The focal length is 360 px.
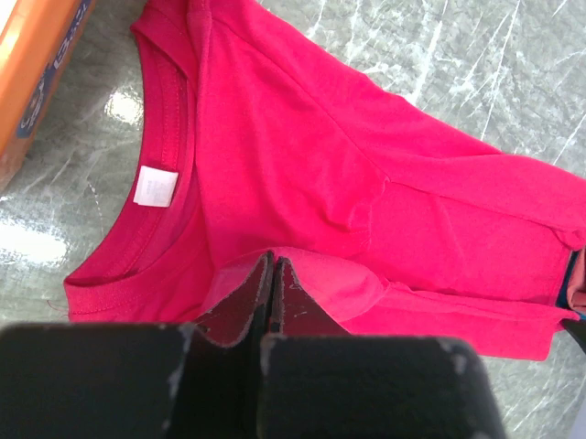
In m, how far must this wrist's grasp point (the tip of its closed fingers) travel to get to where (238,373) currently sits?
0.100

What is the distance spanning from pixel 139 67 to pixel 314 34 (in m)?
0.140

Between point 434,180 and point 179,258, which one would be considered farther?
point 434,180

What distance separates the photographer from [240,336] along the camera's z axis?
7.0cm

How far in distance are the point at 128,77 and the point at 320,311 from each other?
225 mm

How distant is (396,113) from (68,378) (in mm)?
339

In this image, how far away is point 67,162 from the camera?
0.234 m

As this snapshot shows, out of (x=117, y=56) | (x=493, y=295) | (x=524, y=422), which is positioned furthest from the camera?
(x=524, y=422)

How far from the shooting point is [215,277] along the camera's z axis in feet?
0.907

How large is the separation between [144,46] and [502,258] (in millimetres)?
452

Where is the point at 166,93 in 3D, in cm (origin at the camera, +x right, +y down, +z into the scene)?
(-8.6, -8.8, 24.5)

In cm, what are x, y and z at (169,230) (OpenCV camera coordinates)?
(-8.9, 0.7, 26.3)

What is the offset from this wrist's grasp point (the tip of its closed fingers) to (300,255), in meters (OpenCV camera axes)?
(0.013, 0.010, 0.141)

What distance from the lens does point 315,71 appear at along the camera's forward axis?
286mm

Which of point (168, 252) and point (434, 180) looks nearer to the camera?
point (168, 252)

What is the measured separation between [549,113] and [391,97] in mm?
260

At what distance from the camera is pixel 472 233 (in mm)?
415

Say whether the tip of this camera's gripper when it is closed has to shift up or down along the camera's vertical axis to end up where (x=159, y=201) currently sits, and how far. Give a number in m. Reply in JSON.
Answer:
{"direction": "up", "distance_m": 0.032}

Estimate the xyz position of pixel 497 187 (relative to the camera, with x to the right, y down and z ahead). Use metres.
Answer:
(0.236, -0.040, 0.408)

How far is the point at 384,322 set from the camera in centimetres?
38.1

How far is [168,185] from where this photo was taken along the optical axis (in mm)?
249

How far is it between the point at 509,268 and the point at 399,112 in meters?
0.277

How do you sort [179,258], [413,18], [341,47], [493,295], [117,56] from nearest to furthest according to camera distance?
[117,56]
[179,258]
[341,47]
[413,18]
[493,295]

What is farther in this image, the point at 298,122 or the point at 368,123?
the point at 368,123

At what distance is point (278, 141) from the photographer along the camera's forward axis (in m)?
0.285

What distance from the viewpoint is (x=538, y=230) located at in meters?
0.473

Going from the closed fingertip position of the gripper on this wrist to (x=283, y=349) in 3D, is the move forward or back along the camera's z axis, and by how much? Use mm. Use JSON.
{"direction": "back", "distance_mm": 117}
